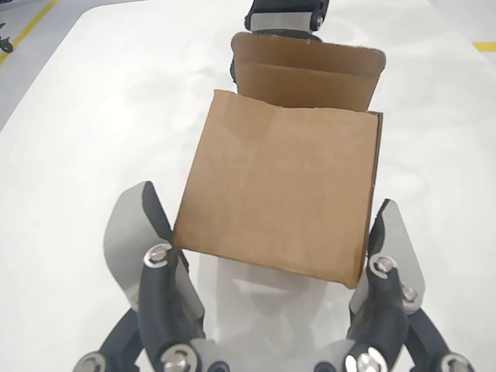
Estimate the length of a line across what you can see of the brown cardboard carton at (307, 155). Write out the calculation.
Physical size ≈ 8.4 cm
Edges: (203, 131), (375, 172)
Apparent size = √((375 - 203)² + (172 - 131)²) = 177 px
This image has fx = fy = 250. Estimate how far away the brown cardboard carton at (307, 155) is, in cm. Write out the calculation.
Distance = focal length × physical size / apparent size = 250 × 8.4 / 177 = 11.9 cm
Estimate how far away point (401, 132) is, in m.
0.244
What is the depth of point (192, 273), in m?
0.174
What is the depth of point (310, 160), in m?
0.116
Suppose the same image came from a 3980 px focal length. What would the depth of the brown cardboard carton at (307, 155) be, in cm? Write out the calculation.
Distance = focal length × physical size / apparent size = 3980 × 8.4 / 177 = 188.9 cm
